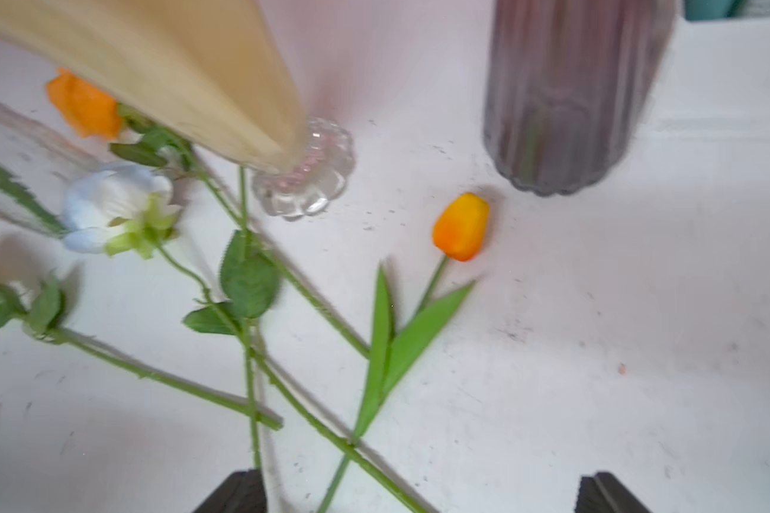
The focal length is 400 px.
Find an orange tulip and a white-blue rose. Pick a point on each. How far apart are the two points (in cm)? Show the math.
Orange tulip: pixel (461, 227), depth ≈ 27.1 cm
White-blue rose: pixel (122, 215), depth ≈ 31.8 cm
Gap in the image plane ≈ 26.7 cm
Depth gap = 31.8 - 27.1 = 4.7 cm
Distance = √(gap in the image plane² + depth gap²) = √(26.7² + 4.7²) = 27.1 cm
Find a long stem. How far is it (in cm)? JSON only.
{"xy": [58, 333], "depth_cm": 34.9}
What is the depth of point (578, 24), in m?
0.184
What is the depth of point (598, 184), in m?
0.290
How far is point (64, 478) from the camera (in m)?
0.312
